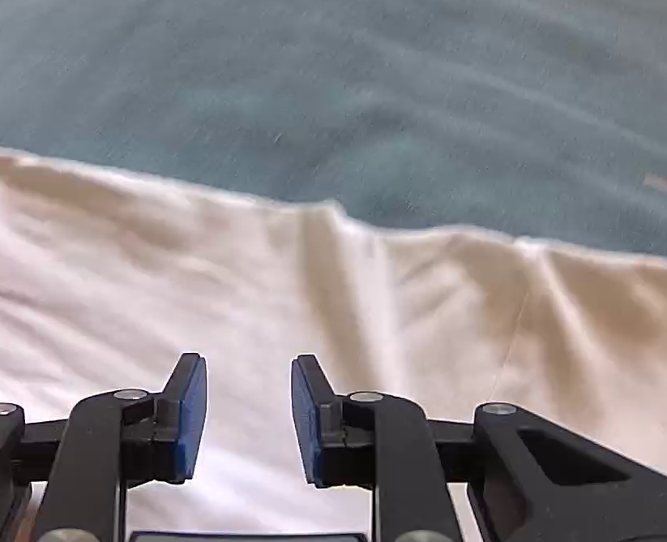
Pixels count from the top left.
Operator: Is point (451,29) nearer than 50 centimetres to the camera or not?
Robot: Yes.
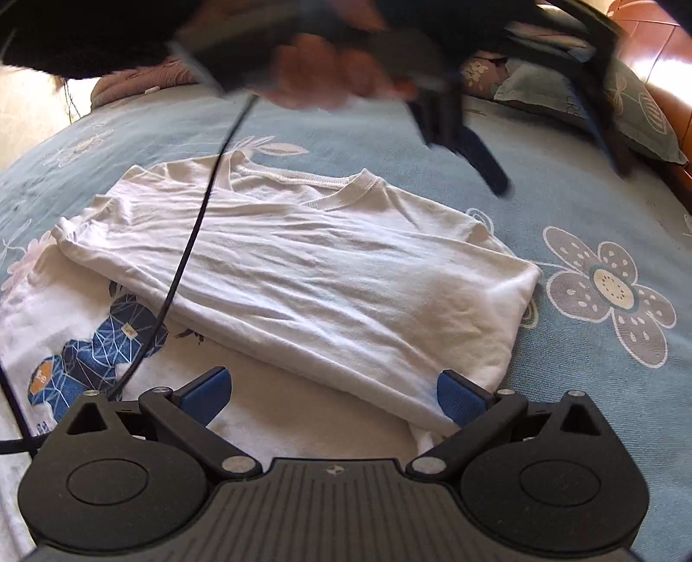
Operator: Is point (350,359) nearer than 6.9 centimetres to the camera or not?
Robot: No.
